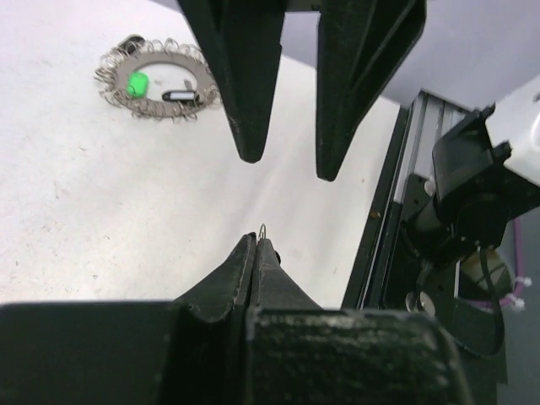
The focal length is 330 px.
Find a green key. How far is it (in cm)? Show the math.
Position in the image: (137, 82)
Opposite edges: (127, 82), (147, 87)
Apparent size = sqrt((147 - 127)**2 + (87 - 82)**2) = 21 px
Actual size ~ 2.5 cm
Distance = focal length * actual size / apparent size = 330 * 2.5 / 21 = 39.3 cm
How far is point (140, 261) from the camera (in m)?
0.296
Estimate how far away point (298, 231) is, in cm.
34.7
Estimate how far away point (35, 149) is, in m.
0.344
